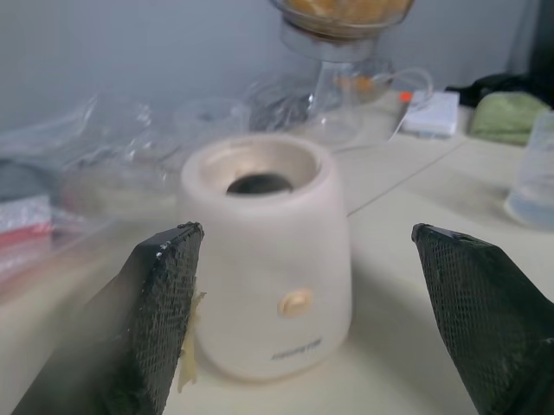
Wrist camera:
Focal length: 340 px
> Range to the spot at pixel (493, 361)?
~0.065 m
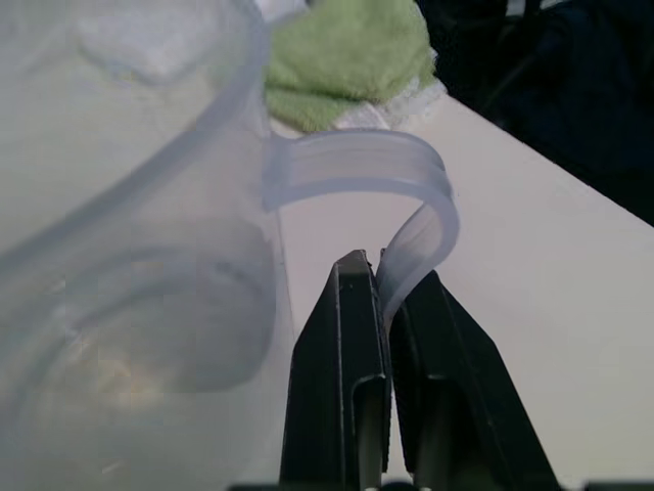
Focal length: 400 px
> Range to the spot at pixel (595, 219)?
~0.232 m
